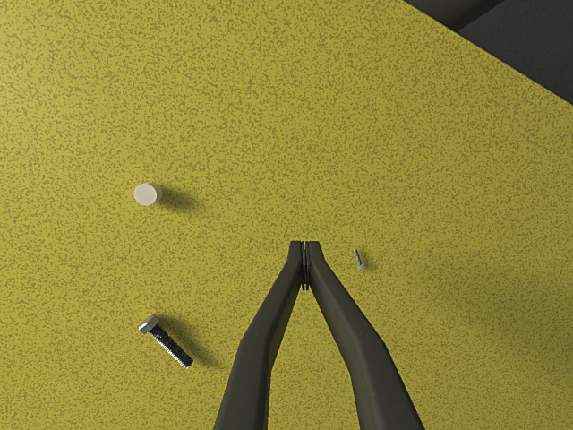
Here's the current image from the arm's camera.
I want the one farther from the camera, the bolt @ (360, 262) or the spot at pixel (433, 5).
The spot at pixel (433, 5).
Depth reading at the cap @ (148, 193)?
21.9 centimeters.
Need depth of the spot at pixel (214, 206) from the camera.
23.9 centimeters.
